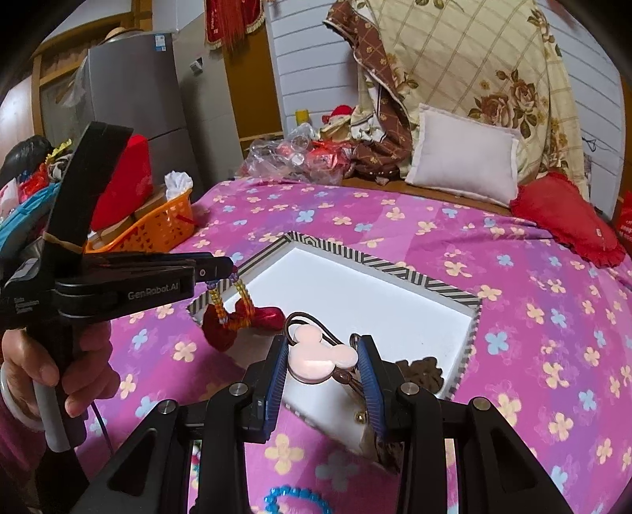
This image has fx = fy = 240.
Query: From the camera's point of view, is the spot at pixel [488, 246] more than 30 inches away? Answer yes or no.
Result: no
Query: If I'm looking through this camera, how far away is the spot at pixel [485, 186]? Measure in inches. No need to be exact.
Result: Approximately 24 inches.
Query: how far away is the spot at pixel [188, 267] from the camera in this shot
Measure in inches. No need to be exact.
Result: The depth is 5 inches.
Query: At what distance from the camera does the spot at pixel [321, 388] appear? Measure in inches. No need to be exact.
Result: That's 9 inches.
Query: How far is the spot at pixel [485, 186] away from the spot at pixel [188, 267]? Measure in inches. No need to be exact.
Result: Looks like 33 inches.
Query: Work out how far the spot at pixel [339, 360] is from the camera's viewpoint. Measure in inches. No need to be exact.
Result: I'd say 4 inches.
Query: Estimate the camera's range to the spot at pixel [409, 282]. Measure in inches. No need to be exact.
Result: 13 inches.
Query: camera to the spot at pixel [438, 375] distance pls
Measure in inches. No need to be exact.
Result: It's about 8 inches away.
